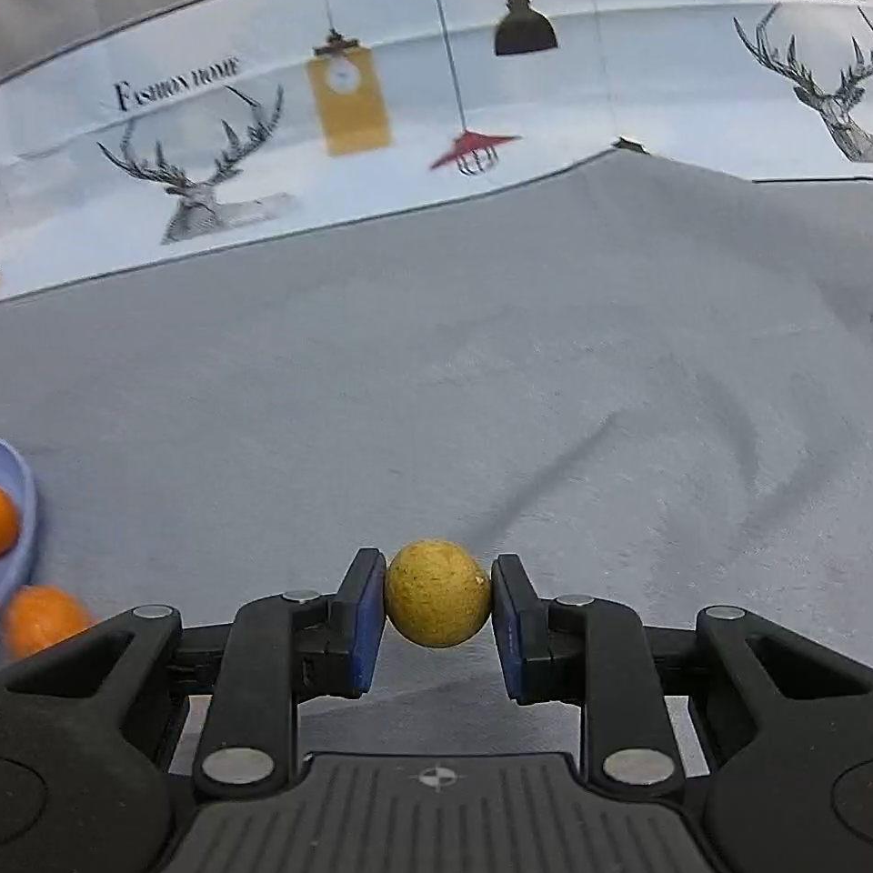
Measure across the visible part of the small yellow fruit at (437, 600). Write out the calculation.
Actual size ≈ 2.2 cm
Edge pixels: (437, 539), (437, 647)
Apparent size = 647 - 539 = 108 px
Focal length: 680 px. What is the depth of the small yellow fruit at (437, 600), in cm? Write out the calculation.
Depth = focal length * actual size / apparent size = 680 * 2.2 / 108 = 13.9 cm
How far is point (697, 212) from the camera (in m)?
0.42
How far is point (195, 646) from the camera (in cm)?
8.9
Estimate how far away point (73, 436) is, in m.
0.36
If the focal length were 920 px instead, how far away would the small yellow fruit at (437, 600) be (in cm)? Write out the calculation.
Depth = focal length * actual size / apparent size = 920 * 2.2 / 108 = 18.7 cm
